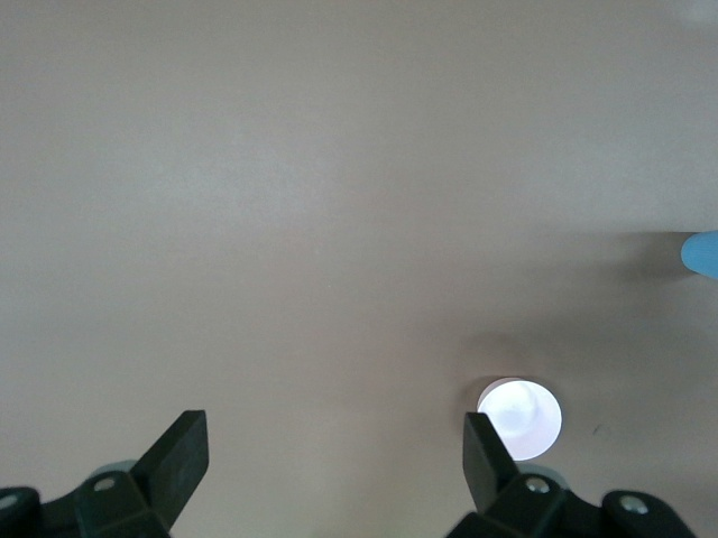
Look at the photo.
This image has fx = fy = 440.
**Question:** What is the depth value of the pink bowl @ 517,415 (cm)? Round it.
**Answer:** 63 centimeters

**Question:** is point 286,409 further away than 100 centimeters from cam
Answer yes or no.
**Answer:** no

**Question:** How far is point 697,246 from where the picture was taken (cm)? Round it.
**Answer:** 56 centimeters

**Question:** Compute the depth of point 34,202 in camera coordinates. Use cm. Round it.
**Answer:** 63 centimeters

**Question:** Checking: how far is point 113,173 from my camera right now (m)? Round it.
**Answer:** 0.62 meters

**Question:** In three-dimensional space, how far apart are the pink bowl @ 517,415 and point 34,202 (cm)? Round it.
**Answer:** 78 centimeters

